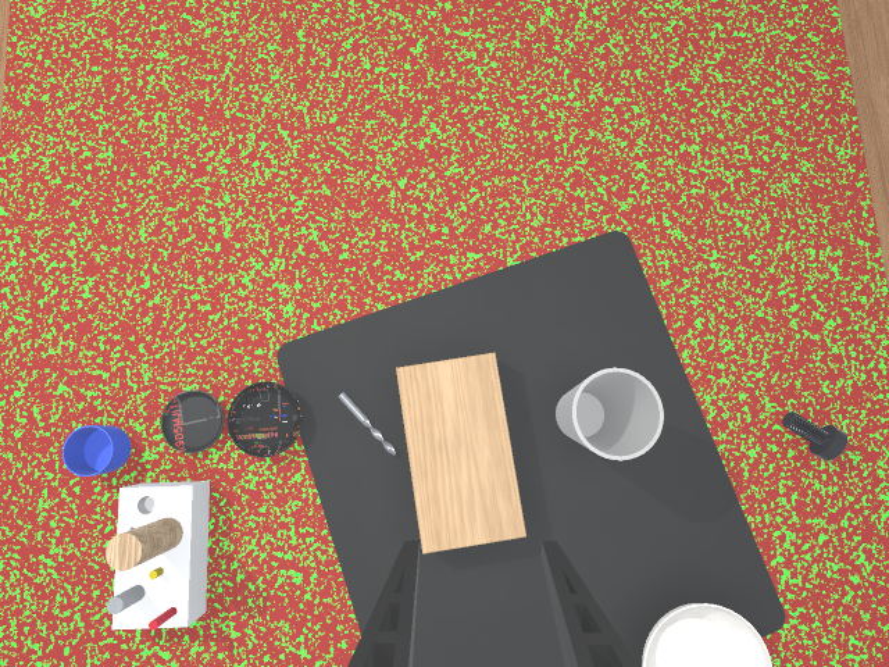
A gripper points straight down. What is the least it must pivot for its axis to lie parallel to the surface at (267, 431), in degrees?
90°
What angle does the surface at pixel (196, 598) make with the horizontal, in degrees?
90°
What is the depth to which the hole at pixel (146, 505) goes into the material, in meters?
0.012 m
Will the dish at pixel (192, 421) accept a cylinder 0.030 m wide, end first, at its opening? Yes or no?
yes
